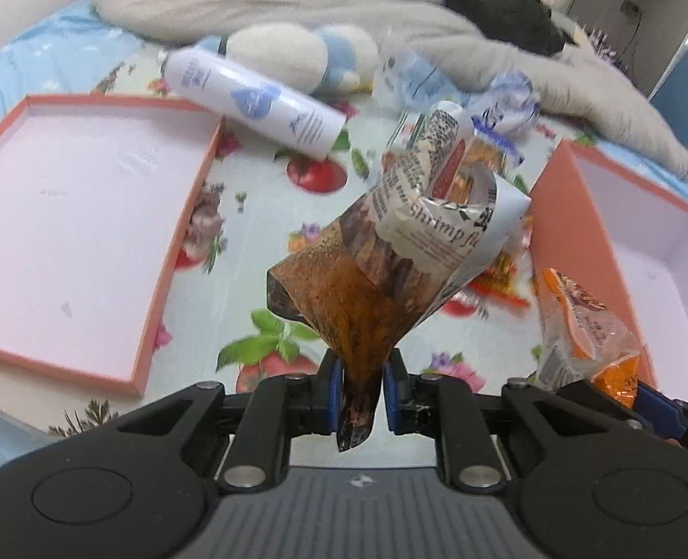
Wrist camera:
For this image, determine the depth of the white-and-blue plush toy at column 301, row 55. Reply in plain English.
Answer:
That's 41.6 cm.
What's the camera depth reading for the shallow salmon-pink box lid at column 151, row 325? Reply in plain English.
Answer:
26.7 cm or so.
How far from the camera would you say the surface at column 649, row 336 is? Reply in plain English.
Answer:
About 39.5 cm from the camera.
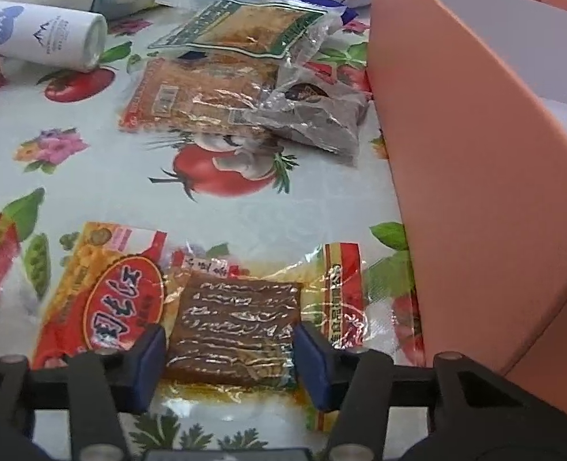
For this image, determine the depth of the deep orange box at column 492, row 174. Reply in plain English.
Answer:
That's 12.1 cm.
What's the camera depth reading for the surface at column 271, row 352? Reply in plain English.
Answer:
17.0 cm or so.
How far from the camera would you say the surface at column 201, row 229 is? Reply in plain English.
Answer:
About 22.4 cm from the camera.
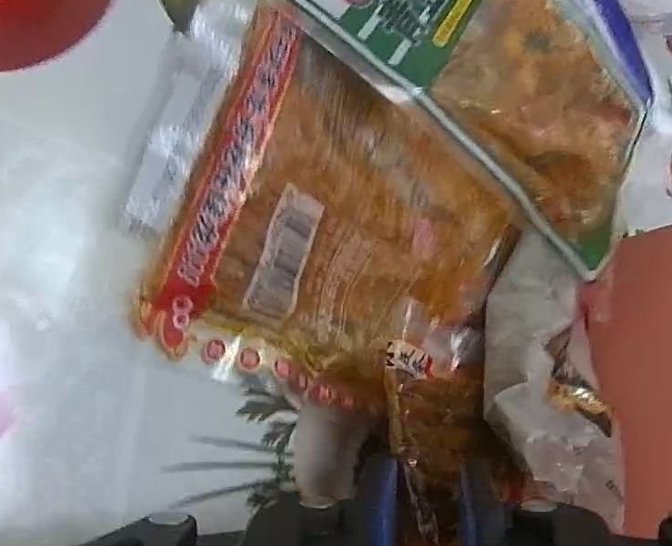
For this image, determine the depth of the surface at column 316, row 282. Reply in plain English.
Answer:
That's 18.0 cm.
What's the camera depth reading for the surface at column 28, row 79? Reply in plain English.
Answer:
14.3 cm or so.
How far from the camera would you say the surface at column 5, row 33 is? Reply in plain English.
Answer:
About 14.0 cm from the camera.
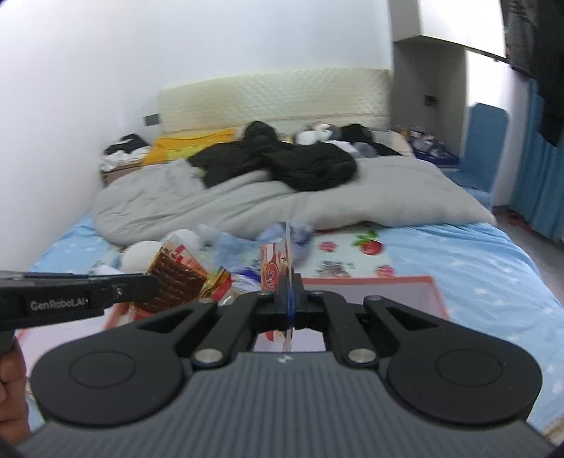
For this image, determine the depth of the orange-rimmed box at column 388, row 280. Reply in plain English.
Answer:
That's 43.1 cm.
What's the camera depth reading for the surface at column 197, row 72? Reply in plain English.
Answer:
174.8 cm or so.
How far from the camera would you say the grey duvet at column 247, row 200 is? Reply in plain English.
Answer:
About 80.0 cm from the camera.
